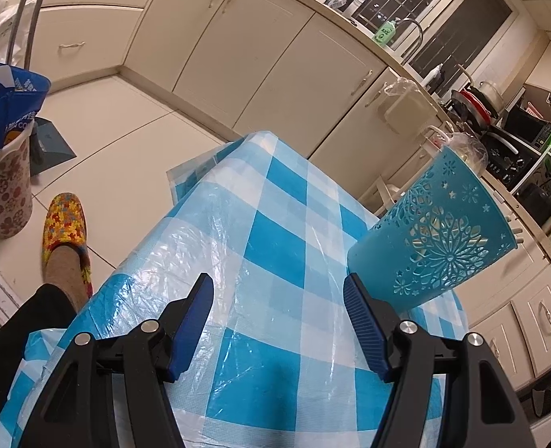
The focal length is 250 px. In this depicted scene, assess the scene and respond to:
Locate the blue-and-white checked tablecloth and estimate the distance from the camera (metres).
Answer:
(270, 214), 0.226 metres

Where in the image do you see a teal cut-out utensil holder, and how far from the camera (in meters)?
(439, 234), 0.172 meters

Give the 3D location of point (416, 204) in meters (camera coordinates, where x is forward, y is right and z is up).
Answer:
(0.194, 0.125, 0.016)

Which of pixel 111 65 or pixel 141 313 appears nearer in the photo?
pixel 141 313

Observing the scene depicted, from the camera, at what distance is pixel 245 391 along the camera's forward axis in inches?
4.39

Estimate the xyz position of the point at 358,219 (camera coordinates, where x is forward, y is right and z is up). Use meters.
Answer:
(0.345, 0.120, 0.005)

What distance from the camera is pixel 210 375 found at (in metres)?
0.11

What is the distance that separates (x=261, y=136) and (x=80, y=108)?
0.92 metres

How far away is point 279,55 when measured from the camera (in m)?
0.85

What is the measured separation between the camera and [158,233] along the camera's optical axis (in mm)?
145

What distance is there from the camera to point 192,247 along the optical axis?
15.4 cm

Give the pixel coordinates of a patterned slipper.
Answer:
(63, 226)

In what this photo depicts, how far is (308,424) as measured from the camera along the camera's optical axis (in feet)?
0.38

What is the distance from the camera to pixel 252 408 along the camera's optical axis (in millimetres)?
106

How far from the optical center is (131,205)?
635 mm

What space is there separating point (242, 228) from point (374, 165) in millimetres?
1030

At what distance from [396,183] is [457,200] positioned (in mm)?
1035

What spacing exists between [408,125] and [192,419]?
105.9 cm

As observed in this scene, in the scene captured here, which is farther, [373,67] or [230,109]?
[230,109]

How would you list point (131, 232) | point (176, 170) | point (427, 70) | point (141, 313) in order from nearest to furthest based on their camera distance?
1. point (141, 313)
2. point (176, 170)
3. point (131, 232)
4. point (427, 70)
